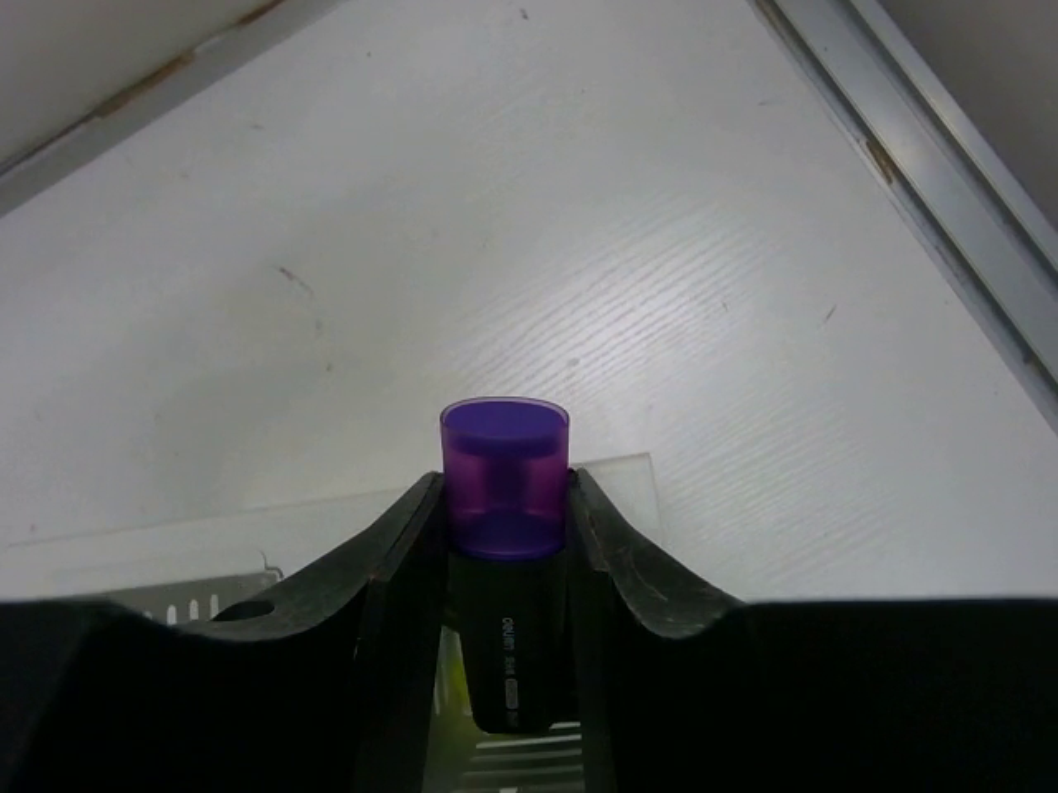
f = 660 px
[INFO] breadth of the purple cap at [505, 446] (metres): 0.024
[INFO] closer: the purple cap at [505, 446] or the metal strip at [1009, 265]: purple cap
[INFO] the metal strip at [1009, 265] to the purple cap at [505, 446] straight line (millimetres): 286
